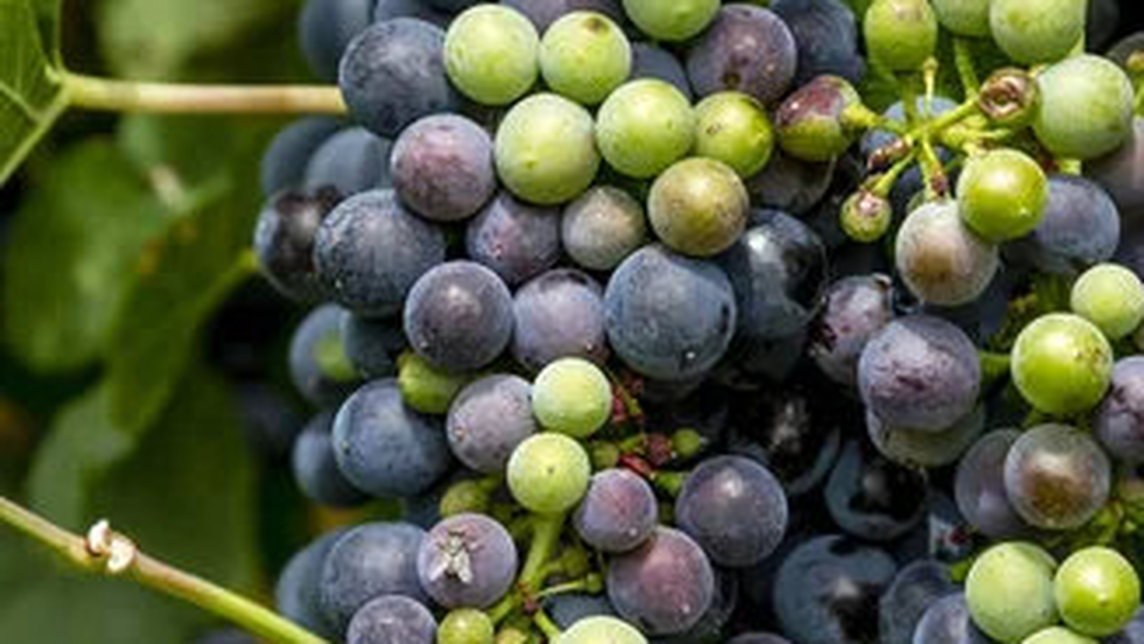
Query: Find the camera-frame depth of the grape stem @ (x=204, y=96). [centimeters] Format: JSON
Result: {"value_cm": 50.4}
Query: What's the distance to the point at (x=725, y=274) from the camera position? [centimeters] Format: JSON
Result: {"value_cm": 43.2}
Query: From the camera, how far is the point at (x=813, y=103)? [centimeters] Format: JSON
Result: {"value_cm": 43.3}
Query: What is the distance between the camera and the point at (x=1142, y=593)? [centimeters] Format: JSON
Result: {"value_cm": 43.4}
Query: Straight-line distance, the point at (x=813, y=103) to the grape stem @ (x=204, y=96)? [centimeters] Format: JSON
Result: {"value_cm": 10.3}
